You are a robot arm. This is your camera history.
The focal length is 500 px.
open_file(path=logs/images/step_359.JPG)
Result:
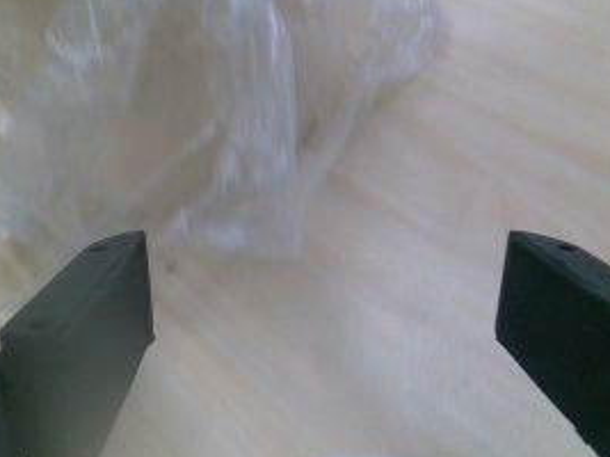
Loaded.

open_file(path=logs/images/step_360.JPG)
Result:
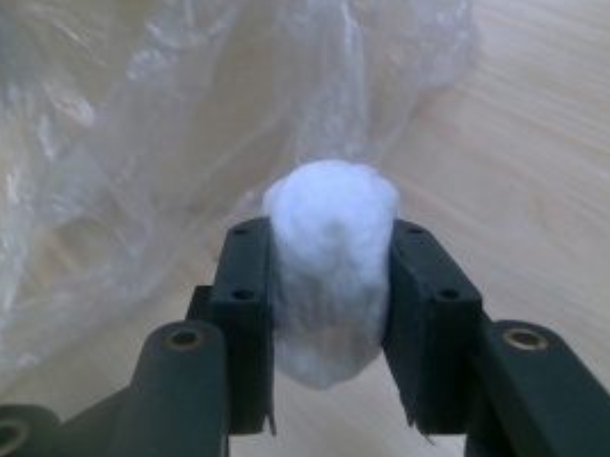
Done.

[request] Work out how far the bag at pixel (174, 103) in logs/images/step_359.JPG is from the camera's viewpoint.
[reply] 141mm
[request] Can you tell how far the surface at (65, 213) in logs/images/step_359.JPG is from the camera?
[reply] 154mm
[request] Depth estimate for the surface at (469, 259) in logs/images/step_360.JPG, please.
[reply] 197mm
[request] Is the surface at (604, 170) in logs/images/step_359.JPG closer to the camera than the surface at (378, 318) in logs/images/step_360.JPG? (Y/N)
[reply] N
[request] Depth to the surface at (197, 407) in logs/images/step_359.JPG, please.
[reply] 174mm
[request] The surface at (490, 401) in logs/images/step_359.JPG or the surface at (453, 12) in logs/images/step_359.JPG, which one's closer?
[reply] the surface at (490, 401) in logs/images/step_359.JPG
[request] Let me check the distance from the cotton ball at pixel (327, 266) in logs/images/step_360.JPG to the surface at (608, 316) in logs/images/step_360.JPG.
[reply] 135mm
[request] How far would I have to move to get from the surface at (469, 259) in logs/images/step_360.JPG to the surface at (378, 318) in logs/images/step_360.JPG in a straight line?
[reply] 115mm
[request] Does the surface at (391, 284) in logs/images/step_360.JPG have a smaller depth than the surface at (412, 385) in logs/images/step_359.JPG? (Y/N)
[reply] Y
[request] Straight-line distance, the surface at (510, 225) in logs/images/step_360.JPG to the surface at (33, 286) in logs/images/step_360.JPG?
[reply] 209mm
